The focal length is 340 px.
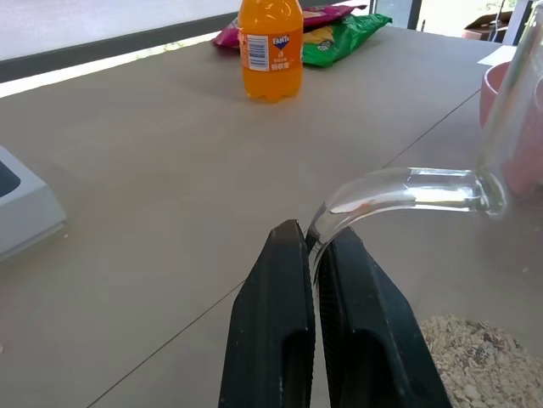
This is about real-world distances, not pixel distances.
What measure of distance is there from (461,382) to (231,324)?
0.114 meters

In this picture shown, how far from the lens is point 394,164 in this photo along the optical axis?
10.06 inches

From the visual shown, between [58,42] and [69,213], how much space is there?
43.3 cm

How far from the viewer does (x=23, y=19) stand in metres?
0.471

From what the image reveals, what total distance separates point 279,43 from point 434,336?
27.1 cm

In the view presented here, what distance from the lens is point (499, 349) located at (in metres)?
0.138

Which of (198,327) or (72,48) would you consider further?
(72,48)

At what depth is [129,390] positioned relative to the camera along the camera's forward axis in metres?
0.133

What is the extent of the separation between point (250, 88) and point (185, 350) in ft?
0.909

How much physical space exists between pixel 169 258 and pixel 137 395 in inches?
2.87

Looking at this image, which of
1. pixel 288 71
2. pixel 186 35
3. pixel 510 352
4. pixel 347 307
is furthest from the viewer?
pixel 186 35

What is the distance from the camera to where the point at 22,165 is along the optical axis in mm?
208

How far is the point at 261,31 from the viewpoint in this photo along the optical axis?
301 mm

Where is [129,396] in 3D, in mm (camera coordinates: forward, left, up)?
(131, 57, -76)

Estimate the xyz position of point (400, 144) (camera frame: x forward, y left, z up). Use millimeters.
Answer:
(281, -108, 51)

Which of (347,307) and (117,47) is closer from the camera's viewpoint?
(347,307)

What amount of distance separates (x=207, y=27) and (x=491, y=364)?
74.1cm

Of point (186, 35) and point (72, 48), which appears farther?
point (186, 35)

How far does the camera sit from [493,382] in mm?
129

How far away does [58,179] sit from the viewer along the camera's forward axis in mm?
252

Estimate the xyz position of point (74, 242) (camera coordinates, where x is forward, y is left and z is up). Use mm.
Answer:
(198, 118, -23)

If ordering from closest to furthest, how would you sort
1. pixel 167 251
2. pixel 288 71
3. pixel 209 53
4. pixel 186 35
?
pixel 167 251, pixel 288 71, pixel 209 53, pixel 186 35

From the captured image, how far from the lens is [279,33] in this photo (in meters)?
0.303
